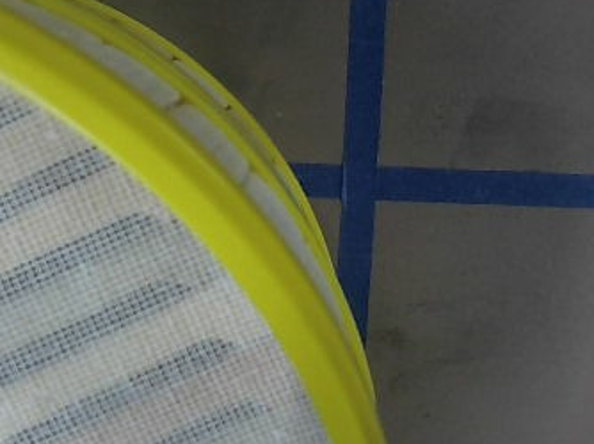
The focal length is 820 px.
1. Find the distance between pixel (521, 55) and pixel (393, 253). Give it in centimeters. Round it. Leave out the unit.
7
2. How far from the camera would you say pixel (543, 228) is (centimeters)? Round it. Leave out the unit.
24
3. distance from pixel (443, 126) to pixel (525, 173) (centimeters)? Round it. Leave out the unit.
3
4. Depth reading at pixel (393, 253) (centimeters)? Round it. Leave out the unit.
24
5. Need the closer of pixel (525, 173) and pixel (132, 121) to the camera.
pixel (132, 121)
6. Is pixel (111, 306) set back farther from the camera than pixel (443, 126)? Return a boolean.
false
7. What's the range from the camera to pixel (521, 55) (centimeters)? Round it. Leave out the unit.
23
